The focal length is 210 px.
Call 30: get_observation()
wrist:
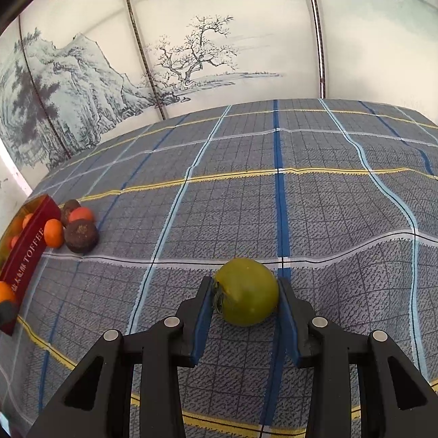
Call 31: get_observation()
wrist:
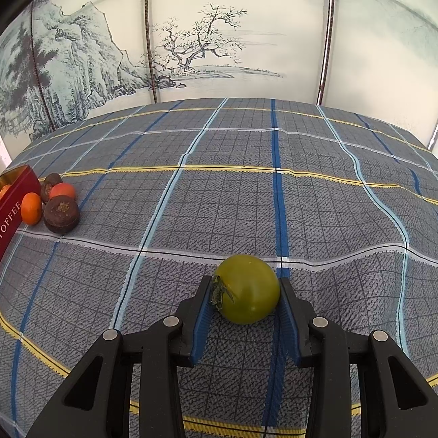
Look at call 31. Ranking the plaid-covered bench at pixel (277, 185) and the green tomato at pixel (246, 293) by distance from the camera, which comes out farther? The plaid-covered bench.
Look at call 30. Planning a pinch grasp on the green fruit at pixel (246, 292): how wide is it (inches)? 1.3 in.
